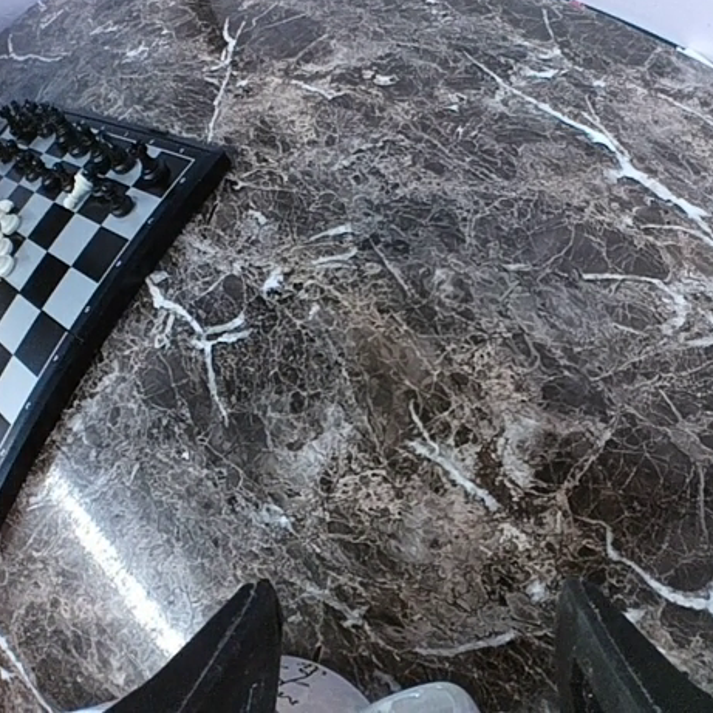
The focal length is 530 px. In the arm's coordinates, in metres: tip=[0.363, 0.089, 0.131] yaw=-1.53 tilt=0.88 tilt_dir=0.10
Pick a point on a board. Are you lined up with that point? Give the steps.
Board: pixel (19, 342)
Going straight down, the gripper lands at: (440, 590)
Offset right in the picture ≈ -0.247 m
Offset up in the picture ≈ 0.115 m
Picture right, in the arm's axes = (cos(yaw), sin(yaw)) = (cos(-1.53), sin(-1.53)) = (0.041, -0.999)
Picture up, in the arm's axes = (-sin(yaw), cos(yaw)) = (0.999, 0.041)
Move = offset right × picture right + offset up × picture up = -0.247 × (0.041, -0.999) + 0.115 × (0.999, 0.041) = (0.105, 0.251) m
Goal = tip + move = (0.363, 0.089) + (0.105, 0.251) = (0.468, 0.340) m
Distance to move = √(0.105² + 0.251²) = 0.272 m
Lined up (within 0.02 m)? 0.272 ≥ 0.02, so no
